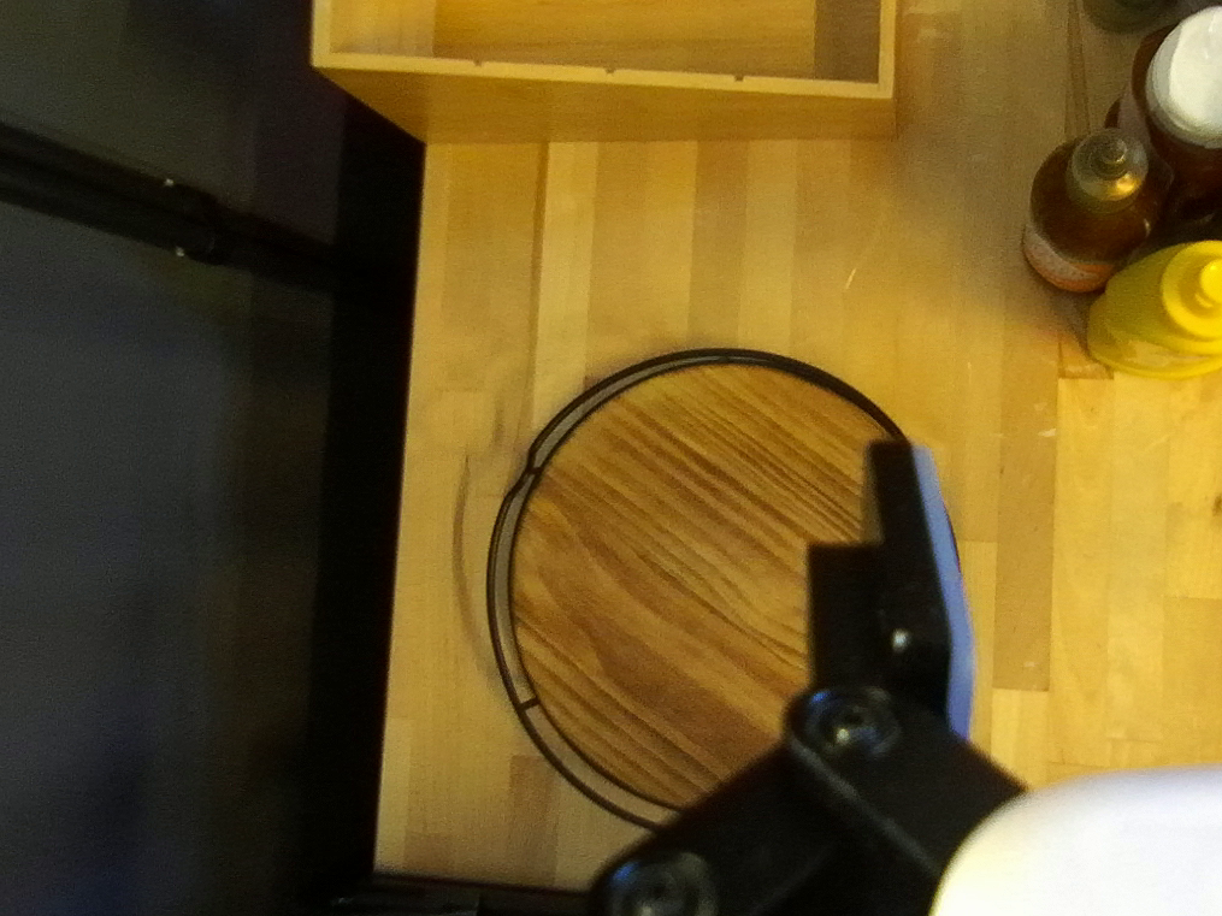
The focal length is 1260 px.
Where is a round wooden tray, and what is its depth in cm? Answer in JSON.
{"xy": [694, 474], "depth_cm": 65.4}
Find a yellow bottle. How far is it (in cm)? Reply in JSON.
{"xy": [1184, 307], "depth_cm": 51.7}
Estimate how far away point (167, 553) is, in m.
0.74
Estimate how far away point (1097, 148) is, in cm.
51.4
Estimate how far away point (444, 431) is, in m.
0.70
